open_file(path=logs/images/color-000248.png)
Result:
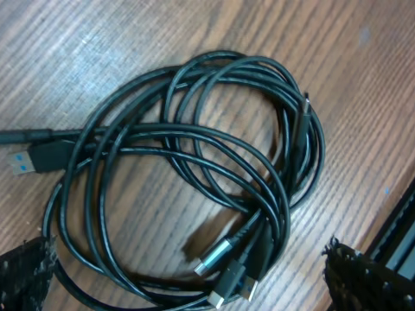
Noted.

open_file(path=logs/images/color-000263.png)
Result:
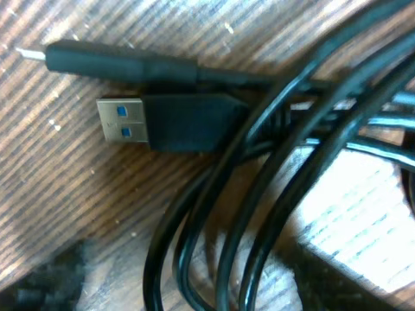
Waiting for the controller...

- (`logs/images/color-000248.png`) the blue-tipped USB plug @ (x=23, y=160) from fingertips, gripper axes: Left 9.5 centimeters, up 0.1 centimeters, forward 6.9 centimeters
